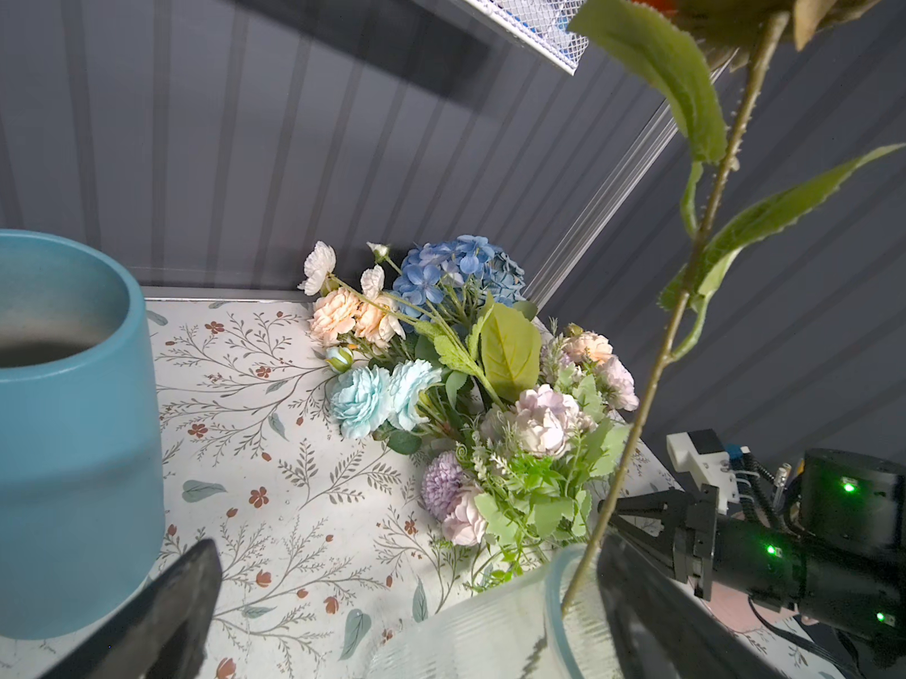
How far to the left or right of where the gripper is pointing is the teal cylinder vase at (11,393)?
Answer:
117 mm to the left
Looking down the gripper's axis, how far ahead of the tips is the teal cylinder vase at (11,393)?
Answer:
35 mm
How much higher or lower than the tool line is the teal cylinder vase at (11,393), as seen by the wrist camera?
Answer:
24 mm up
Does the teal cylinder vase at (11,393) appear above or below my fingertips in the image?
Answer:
above
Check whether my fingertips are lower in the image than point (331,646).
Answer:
no
